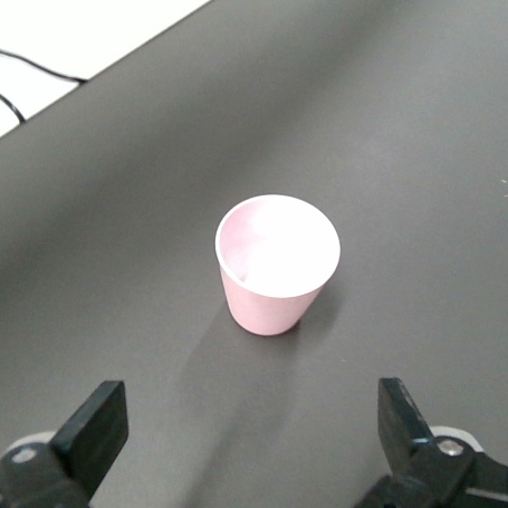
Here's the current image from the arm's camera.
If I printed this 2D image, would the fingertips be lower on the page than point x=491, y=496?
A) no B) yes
A)
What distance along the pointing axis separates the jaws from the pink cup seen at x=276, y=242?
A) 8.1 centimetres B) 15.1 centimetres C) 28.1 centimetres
B)
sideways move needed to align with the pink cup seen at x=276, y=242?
0.6 centimetres right
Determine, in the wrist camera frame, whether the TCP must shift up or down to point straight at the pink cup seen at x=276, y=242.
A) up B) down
A)
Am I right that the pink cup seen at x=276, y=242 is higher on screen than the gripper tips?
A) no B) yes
B)
